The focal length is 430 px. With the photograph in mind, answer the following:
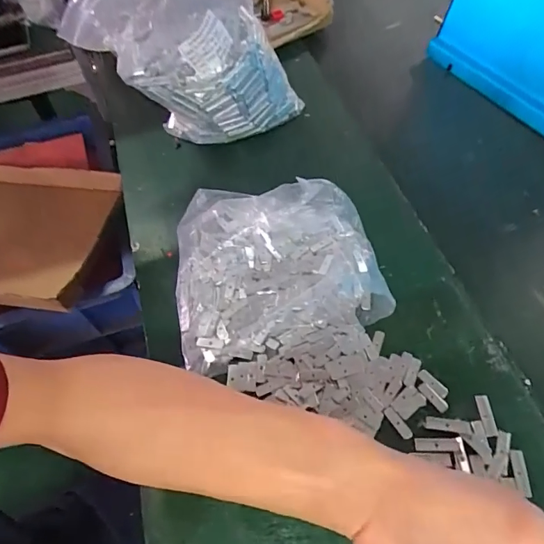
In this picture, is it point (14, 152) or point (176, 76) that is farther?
point (14, 152)

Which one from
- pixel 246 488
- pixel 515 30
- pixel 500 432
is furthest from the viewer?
pixel 515 30

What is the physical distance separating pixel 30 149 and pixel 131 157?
0.978 feet

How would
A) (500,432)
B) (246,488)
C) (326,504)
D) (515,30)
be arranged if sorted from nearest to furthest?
1. (326,504)
2. (246,488)
3. (500,432)
4. (515,30)

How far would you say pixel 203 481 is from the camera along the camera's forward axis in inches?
10.44

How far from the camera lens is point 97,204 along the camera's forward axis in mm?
638

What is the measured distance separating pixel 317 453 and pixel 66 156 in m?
0.651

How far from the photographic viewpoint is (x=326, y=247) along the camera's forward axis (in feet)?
1.345

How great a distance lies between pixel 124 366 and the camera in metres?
0.309

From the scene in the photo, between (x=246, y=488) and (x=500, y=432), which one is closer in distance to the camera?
(x=246, y=488)

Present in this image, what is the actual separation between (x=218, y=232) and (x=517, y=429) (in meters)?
0.296

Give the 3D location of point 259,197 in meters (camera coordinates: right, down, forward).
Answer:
(-0.011, -0.067, 0.392)

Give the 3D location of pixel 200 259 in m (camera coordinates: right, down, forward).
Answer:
(-0.068, -0.012, 0.410)

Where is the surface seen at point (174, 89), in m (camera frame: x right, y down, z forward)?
(-0.089, -0.167, 0.394)

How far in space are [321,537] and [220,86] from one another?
0.376 metres

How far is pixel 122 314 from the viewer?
0.591 meters

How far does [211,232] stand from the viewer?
415 mm

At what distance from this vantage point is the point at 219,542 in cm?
29.3

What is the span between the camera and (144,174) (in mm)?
479

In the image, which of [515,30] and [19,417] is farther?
[515,30]

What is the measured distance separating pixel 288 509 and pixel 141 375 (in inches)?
5.14

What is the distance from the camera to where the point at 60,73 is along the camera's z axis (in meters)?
0.619

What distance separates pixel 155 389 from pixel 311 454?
0.116 meters
